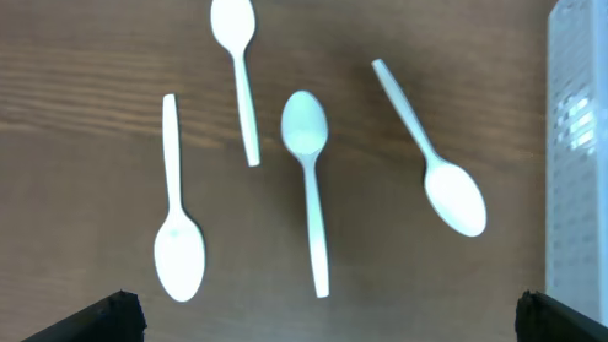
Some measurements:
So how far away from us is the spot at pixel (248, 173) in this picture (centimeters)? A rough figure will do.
33 cm.
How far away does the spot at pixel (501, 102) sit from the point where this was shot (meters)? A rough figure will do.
0.33 m.
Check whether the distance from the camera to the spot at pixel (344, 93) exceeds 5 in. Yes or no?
Yes.
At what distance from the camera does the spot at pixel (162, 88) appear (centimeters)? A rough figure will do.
35 cm.
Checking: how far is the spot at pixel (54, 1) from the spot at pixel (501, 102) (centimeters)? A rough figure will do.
42 cm.
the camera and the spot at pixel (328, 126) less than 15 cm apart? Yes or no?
No.
